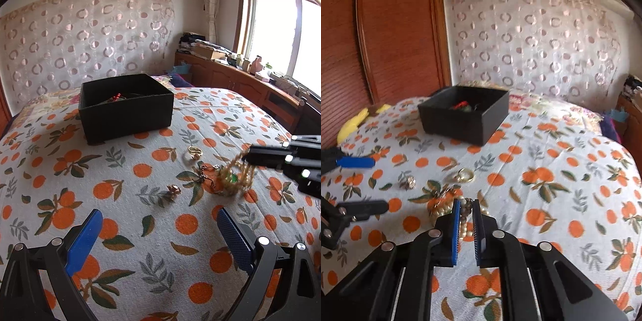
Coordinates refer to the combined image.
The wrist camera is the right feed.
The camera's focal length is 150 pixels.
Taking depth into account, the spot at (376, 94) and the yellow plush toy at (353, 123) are 41.1 cm apart.
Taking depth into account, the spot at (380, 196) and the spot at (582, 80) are 219.7 cm apart.
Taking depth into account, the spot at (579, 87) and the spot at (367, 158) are 218.5 cm apart.
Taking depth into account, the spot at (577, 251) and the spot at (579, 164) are 13.5 cm apart.
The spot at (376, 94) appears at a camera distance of 71.4 cm.
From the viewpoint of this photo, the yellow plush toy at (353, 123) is 43.3 cm away.
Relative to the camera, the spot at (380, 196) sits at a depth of 16.3 cm.
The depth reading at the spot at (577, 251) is 11.2 cm.
